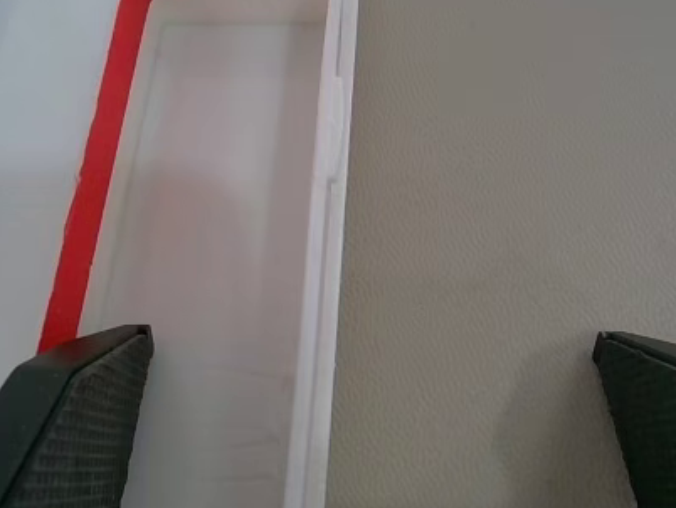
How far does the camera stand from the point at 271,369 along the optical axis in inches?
3.85

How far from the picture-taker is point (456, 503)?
0.305 ft

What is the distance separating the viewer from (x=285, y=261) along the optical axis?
0.106 meters

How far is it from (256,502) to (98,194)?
0.057 m

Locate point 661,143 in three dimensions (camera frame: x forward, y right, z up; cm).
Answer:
(11.6, 5.6, 1.9)

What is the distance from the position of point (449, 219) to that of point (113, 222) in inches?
2.19

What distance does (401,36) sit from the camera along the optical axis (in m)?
0.125

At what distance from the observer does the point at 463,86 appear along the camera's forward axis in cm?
12.1

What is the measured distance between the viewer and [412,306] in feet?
0.348

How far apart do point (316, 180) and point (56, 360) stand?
41 mm

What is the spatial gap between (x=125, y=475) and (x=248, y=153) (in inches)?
2.31

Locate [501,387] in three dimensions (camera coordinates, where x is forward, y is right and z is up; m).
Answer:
(0.100, 0.025, -0.020)

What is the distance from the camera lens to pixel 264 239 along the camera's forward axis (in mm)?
107

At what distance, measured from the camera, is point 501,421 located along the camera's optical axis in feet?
0.321

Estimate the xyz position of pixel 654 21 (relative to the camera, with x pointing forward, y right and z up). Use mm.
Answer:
(126, 59, 43)

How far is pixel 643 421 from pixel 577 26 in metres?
0.076

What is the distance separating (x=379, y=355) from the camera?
10.4 centimetres

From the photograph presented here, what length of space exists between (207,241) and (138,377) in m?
0.026
